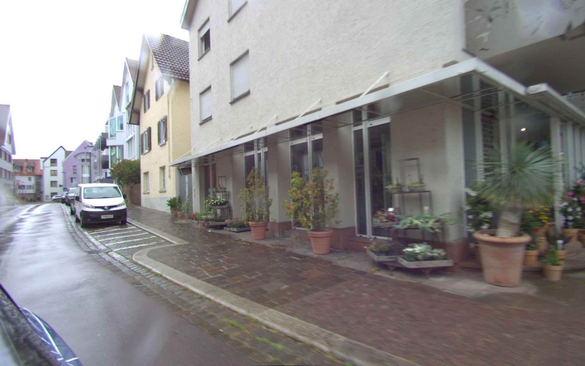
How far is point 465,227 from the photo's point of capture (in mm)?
4856

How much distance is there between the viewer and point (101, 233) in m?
11.5

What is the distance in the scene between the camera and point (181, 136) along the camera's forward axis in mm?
17179

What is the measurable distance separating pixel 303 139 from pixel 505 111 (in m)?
4.45

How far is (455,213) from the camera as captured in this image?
466cm

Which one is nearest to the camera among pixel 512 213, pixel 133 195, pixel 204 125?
pixel 512 213

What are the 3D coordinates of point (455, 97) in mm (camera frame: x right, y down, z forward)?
(2605, -1281, 4740)

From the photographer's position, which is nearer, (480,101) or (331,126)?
(480,101)

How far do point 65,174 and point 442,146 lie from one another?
292 ft

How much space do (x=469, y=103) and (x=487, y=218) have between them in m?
2.03

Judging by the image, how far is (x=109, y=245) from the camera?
9091 mm

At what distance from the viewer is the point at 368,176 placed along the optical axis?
20.8 feet

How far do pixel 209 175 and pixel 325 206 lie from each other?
9.19 metres

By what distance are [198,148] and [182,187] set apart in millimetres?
3169

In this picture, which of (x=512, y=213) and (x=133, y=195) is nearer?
(x=512, y=213)

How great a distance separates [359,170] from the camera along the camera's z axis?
6.66 meters

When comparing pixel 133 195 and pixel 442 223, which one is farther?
pixel 133 195

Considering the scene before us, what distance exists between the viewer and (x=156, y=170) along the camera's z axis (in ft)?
64.4

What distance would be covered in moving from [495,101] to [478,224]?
298cm

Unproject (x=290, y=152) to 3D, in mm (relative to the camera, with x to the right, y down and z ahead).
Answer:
(77, -830, 8663)

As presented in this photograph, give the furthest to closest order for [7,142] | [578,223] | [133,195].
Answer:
1. [7,142]
2. [133,195]
3. [578,223]

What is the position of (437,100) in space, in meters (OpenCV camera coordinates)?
(2.39, -1.27, 4.86)

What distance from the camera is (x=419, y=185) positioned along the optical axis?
15.7 feet
